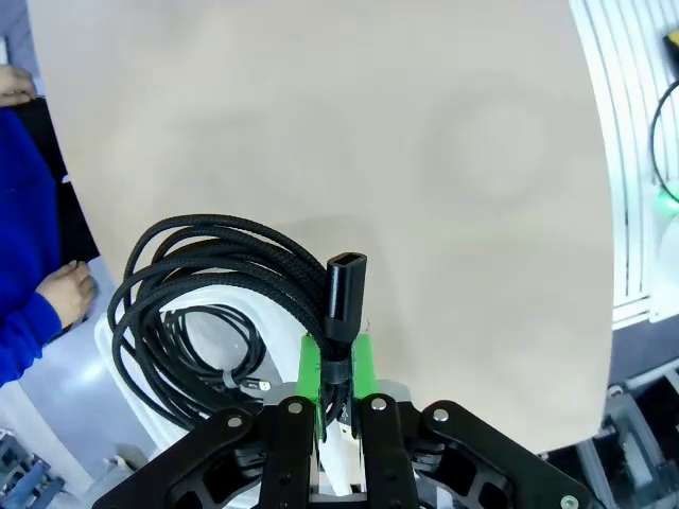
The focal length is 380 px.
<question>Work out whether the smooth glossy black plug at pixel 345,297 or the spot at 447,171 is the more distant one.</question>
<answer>the spot at 447,171</answer>
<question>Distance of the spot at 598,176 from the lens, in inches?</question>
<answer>12.5 inches</answer>
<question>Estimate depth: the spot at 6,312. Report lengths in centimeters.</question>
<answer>44.1 centimeters</answer>
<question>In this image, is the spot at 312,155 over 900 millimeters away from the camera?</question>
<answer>no</answer>
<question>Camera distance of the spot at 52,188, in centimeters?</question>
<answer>52.4 centimeters</answer>
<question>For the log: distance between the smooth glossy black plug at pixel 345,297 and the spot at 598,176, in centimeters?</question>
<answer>33.3 centimeters</answer>
